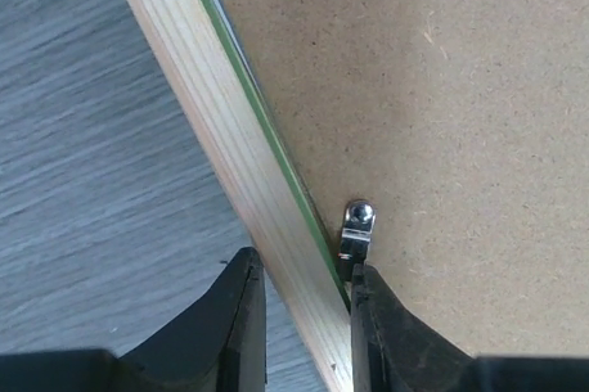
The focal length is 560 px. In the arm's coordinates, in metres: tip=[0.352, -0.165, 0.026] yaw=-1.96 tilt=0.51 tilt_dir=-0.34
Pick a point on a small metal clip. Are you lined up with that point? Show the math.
Small metal clip: pixel (359, 220)
Spot straight below the gripper: (314, 276)
Error right in the image ≈ 0.011 m
Error up in the image ≈ 0.014 m
Image right, in the arm's axes = (cos(yaw), sin(yaw)) = (cos(-1.96), sin(-1.96)) = (-0.379, -0.925)
Image up, in the arm's axes = (-sin(yaw), cos(yaw)) = (0.925, -0.379)
Move = error right × image right + error up × image up = 0.011 × (-0.379, -0.925) + 0.014 × (0.925, -0.379) = (0.009, -0.015) m
Target = tip + move = (0.352, -0.165) + (0.009, -0.015) = (0.361, -0.180) m
Length of the move = √(0.009² + (-0.015)²) = 0.017 m
Lined up (within 0.02 m)? 0.017 < 0.02, so yes
